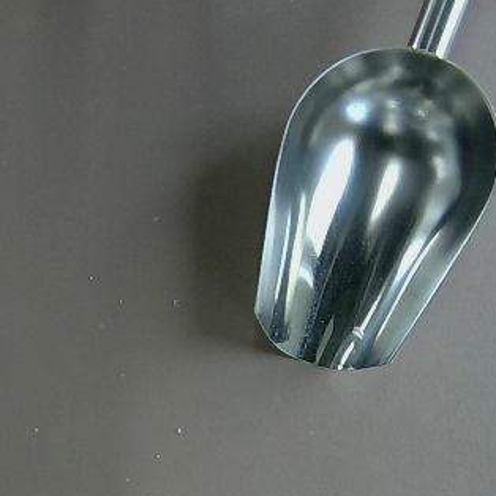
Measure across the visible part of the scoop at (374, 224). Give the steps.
True size ≈ 16.0 cm
Edge pixels: (346, 368), (414, 28)
Size in the image = √((414 − 346)² + (368 − 28)²) = 347 px
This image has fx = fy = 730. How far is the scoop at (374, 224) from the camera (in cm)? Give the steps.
Depth = focal length × true size / size in the image = 730 × 16.0 / 347 = 33.7 cm
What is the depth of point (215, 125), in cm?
36.9
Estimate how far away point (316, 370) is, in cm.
36.6
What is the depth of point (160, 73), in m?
0.370
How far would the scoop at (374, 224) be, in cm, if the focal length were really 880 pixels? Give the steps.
Depth = focal length × true size / size in the image = 880 × 16.0 / 347 = 40.6 cm
